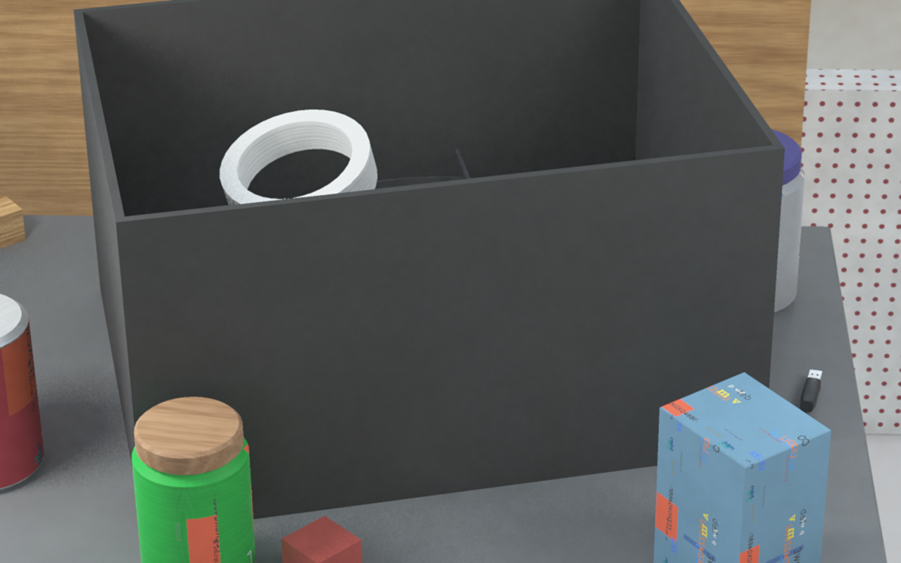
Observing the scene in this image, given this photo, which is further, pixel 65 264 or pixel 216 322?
pixel 65 264

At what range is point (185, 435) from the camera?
143.2 centimetres

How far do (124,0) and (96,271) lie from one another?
1.405ft

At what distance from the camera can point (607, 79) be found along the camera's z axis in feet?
5.832

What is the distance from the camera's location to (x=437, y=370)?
151.6 centimetres

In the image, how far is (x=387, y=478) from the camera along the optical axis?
154.8 centimetres

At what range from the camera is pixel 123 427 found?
5.353ft

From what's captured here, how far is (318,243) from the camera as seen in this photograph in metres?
1.453

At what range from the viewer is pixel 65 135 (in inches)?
87.91

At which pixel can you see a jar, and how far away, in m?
(193, 484), 1.423 m

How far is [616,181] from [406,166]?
33.1cm

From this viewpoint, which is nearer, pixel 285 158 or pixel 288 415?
pixel 288 415

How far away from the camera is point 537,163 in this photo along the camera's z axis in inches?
70.88

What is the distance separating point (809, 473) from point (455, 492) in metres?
0.254

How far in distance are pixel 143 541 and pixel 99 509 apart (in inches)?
3.91

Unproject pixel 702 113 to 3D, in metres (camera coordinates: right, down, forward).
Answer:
(0.166, -0.110, 1.631)

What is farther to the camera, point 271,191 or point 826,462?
point 271,191

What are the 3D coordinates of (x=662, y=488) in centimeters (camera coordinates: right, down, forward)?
(12.4, 12.1, 145.2)
